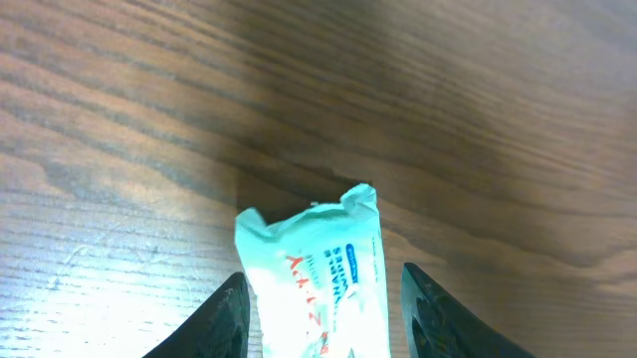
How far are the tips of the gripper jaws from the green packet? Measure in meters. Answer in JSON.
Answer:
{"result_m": 0.042}
